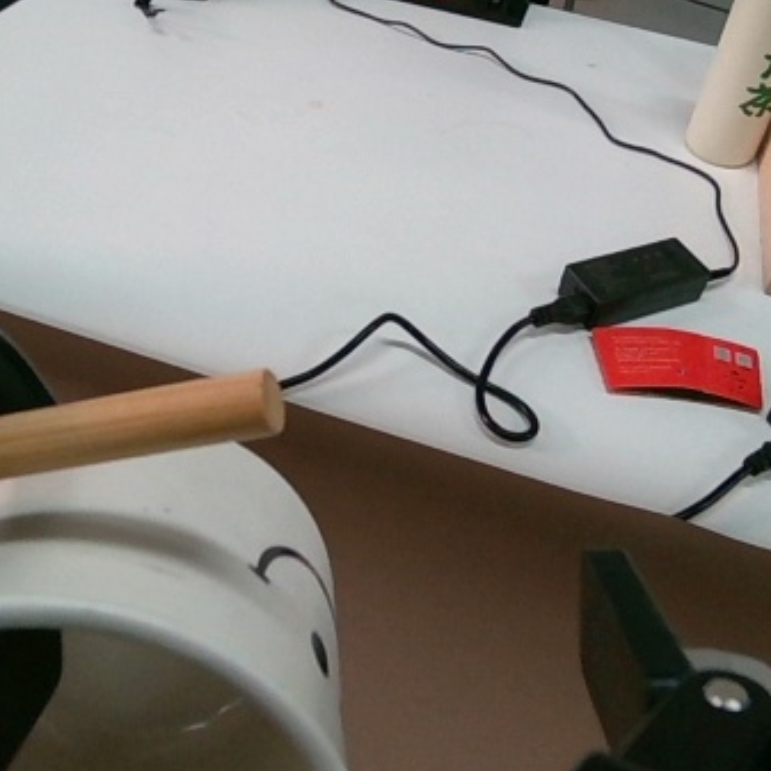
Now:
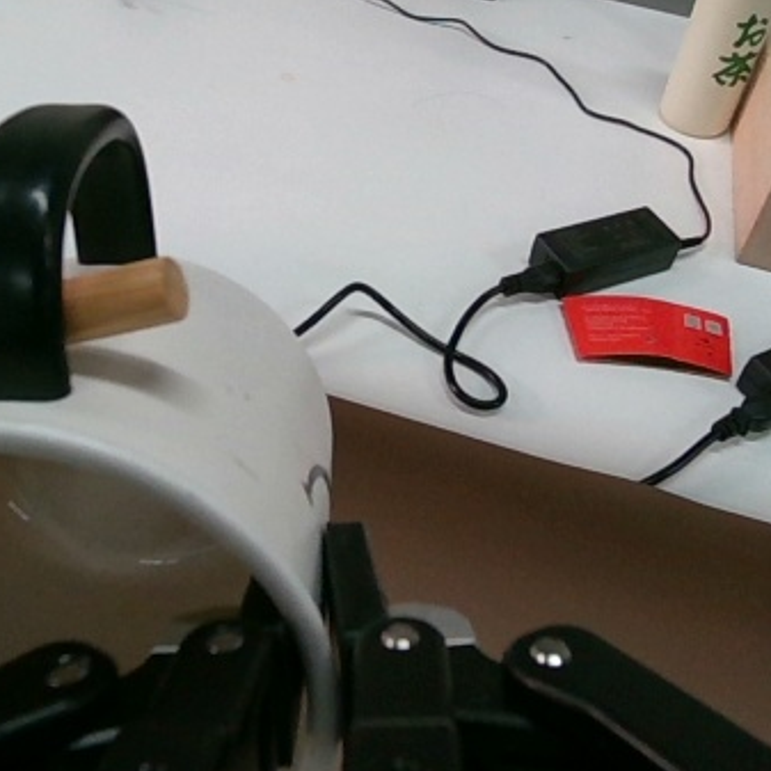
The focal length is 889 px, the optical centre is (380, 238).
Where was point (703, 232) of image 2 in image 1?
[731, 263]
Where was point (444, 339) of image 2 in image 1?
[476, 370]
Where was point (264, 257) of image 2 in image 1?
[295, 285]
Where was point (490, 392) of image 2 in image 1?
[522, 424]
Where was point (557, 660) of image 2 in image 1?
on the gripper
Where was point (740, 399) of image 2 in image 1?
out of view
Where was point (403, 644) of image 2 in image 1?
on the gripper
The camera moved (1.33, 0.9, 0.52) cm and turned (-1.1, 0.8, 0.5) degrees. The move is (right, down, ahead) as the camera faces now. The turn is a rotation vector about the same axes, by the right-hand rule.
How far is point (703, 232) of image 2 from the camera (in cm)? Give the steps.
In image 1: (731, 263)
Lens distortion: small
Without the rotation = (731, 263) rotated by (1.1, -0.8, -0.5) degrees = (717, 243)
Disparity in x = 717 - 703 = 14 px
Pixels from centre = 717 - 380 = 337 px
Depth = (focal length * move right - pixels from centre * move ahead) / disparity = (889 * 1.33 - 337 * 0.52) / 14 = (1182.37 - 175.24) / 14 = 1007.13 / 14 = 71.9 cm
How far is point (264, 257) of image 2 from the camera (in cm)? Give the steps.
In image 1: (295, 285)
Lens distortion: small
Without the rotation = (295, 285) rotated by (1.1, -0.8, -0.5) degrees = (283, 269)
Disparity in x = 283 - 264 = 19 px
Pixels from centre = 283 - 380 = -97 px
Depth = (focal length * move right - pixels from centre * move ahead) / disparity = (889 * 1.33 - (-97) * 0.52) / 19 = (1182.37 - (-50.44)) / 19 = 1232.81 / 19 = 64.9 cm
